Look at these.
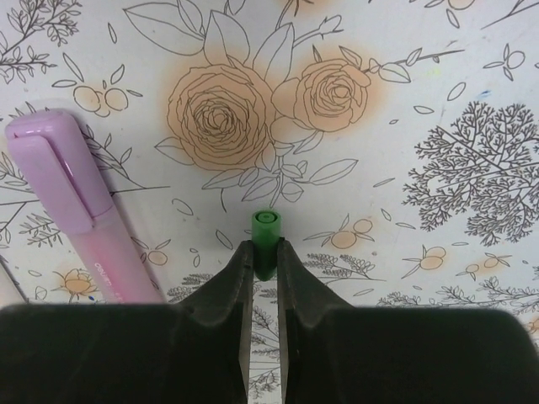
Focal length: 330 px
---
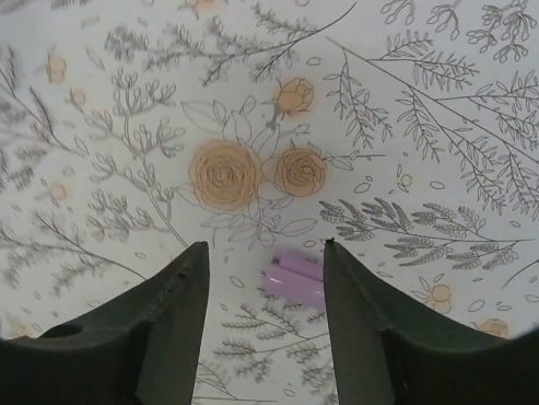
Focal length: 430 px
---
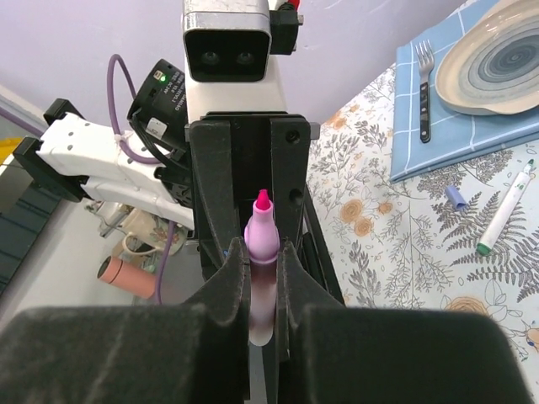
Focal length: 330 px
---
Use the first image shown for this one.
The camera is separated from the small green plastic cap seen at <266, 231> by 5.3 inches.
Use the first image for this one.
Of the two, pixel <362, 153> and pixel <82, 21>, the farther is pixel <362, 153>.
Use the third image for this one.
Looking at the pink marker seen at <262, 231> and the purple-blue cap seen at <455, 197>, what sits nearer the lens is the pink marker.
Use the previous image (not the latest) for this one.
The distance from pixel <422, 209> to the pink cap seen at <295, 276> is 3.1 inches.
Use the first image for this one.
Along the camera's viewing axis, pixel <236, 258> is 4.6 inches out.
